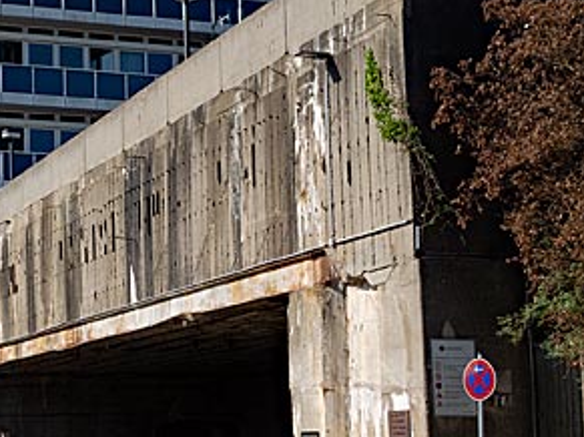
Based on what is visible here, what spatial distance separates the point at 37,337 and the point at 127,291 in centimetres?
767

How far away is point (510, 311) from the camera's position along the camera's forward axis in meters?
22.8

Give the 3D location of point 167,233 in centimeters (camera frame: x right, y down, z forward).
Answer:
(-261, 32, 3188)

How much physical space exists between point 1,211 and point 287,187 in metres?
21.6

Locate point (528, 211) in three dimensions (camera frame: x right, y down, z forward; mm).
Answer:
(3237, -97, 20888)

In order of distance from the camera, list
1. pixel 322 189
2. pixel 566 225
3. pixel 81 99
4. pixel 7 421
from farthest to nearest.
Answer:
pixel 81 99 > pixel 7 421 > pixel 322 189 > pixel 566 225

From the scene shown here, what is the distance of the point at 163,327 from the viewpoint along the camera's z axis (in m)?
33.4

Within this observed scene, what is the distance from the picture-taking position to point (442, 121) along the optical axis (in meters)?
22.1

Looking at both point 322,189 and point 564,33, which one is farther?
point 322,189

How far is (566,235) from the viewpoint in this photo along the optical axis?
1940cm

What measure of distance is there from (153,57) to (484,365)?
52974 mm

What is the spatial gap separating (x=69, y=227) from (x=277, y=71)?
13.2 metres

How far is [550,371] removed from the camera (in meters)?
22.5

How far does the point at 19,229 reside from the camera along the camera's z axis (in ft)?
142

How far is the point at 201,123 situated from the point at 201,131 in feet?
0.52

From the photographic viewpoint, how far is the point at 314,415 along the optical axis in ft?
82.4

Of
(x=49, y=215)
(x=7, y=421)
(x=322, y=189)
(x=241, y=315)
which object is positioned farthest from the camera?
(x=7, y=421)

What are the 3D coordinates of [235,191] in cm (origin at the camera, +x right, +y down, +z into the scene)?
(-106, -51, 2856)

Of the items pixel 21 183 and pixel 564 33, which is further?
pixel 21 183

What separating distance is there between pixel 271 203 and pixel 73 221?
12.3 metres

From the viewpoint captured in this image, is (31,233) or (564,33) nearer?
(564,33)

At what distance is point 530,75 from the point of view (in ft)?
68.7

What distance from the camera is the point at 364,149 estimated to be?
78.7 ft
